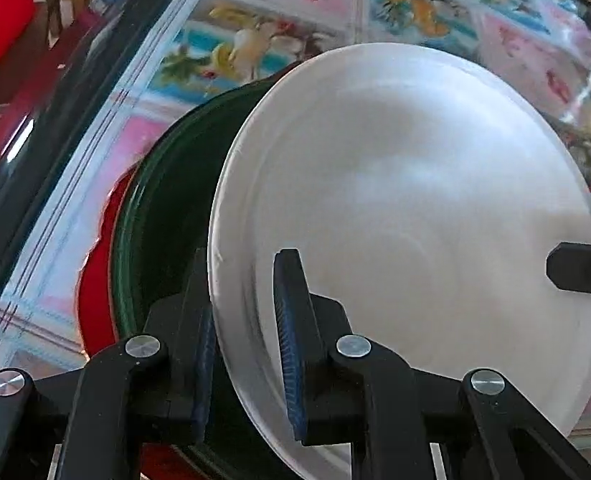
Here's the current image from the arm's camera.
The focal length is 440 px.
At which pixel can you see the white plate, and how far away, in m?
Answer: (400,206), 0.17 m
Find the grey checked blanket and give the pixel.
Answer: Grey checked blanket not found
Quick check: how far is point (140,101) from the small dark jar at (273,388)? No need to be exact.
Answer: Not in frame
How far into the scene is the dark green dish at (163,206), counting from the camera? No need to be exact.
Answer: Approx. 0.14 m
